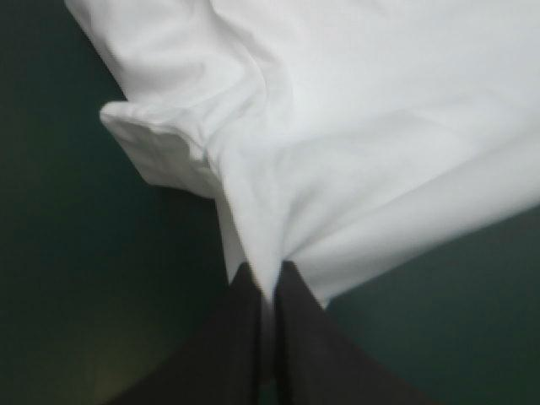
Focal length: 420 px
From the lens, the spot at column 344, row 311 is about 0.212 metres away.
In the real scene, the spot at column 82, row 100 and the spot at column 109, row 342 are separated by 0.134 metres, point to point.
Between the spot at column 193, row 277 and the spot at column 252, row 324, the one more in the foreground is the spot at column 252, row 324.
Judging by eye, the spot at column 175, row 213 is 0.227 metres from the camera.
